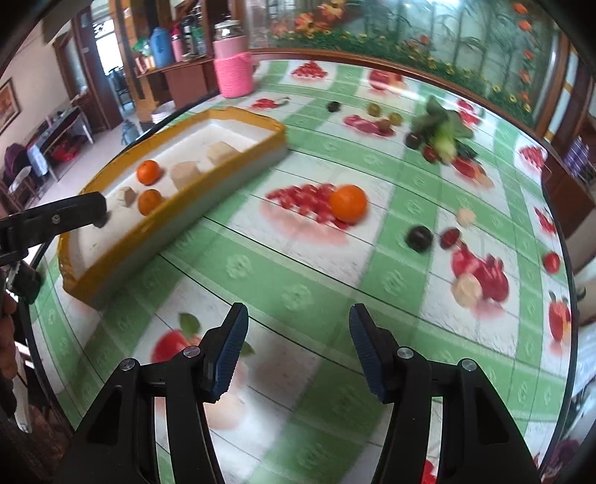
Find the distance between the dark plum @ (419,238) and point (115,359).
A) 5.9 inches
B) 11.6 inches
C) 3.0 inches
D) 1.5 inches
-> B
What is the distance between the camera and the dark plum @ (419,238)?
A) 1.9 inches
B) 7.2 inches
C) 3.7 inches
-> B
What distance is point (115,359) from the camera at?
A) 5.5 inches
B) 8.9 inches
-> A
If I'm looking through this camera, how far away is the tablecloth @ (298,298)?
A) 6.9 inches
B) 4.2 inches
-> A
